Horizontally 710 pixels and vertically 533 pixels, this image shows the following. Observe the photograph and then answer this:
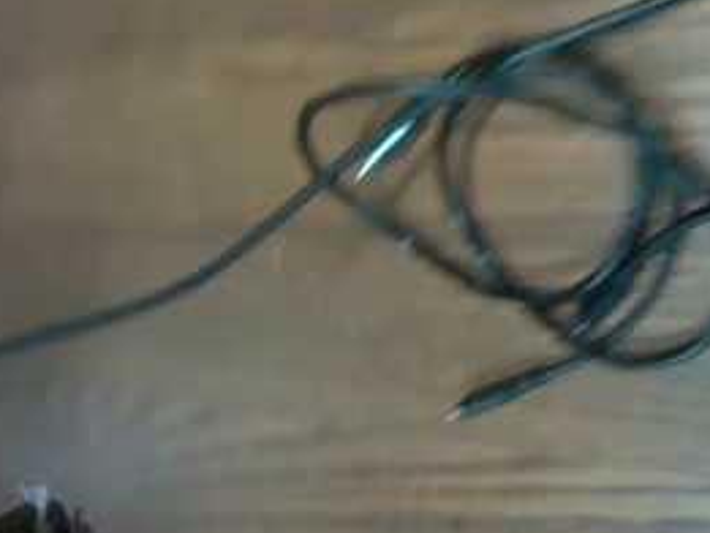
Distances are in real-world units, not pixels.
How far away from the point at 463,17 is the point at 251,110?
113 mm

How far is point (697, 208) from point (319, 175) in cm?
15.8

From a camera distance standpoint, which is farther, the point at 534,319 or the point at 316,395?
the point at 316,395

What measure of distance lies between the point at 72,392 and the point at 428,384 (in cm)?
24.7

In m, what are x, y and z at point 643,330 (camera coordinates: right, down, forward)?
(0.096, 0.022, 0.283)

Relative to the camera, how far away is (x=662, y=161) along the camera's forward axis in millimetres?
265

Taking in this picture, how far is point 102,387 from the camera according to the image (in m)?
0.501

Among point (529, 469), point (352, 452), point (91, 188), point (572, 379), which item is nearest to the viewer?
point (572, 379)

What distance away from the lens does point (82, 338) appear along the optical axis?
50.1cm

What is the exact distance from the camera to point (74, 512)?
1.799 feet

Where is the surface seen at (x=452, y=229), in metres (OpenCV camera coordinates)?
(0.037, -0.013, 0.326)

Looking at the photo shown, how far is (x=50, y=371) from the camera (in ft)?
1.735

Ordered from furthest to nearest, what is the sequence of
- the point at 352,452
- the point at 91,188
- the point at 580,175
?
1. the point at 91,188
2. the point at 352,452
3. the point at 580,175

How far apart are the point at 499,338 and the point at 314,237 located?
0.093m

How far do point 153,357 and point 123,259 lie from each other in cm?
5.0

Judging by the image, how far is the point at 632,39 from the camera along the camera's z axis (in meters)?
0.262

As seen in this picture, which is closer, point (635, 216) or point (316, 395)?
point (635, 216)

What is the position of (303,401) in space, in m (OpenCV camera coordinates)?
(-0.020, 0.059, 0.401)

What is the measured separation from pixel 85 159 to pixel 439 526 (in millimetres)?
247

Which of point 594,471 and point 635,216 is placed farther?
point 594,471

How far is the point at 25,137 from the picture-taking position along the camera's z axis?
490 mm

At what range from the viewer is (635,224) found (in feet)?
0.906

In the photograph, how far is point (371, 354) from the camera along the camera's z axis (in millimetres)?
367
